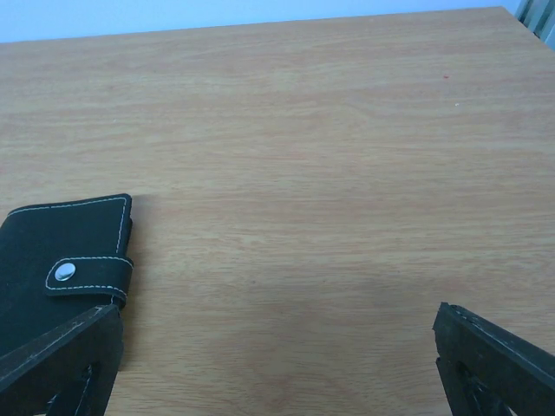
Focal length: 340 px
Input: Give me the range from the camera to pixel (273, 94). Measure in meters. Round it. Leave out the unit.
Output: 0.29
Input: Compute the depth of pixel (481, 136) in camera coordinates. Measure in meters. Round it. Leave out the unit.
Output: 0.24
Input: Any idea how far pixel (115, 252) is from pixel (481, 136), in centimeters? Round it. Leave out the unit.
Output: 25
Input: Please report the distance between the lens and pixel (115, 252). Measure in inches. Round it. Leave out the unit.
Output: 7
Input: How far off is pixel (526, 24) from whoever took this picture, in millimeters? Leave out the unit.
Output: 374
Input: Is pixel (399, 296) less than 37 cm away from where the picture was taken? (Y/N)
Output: Y
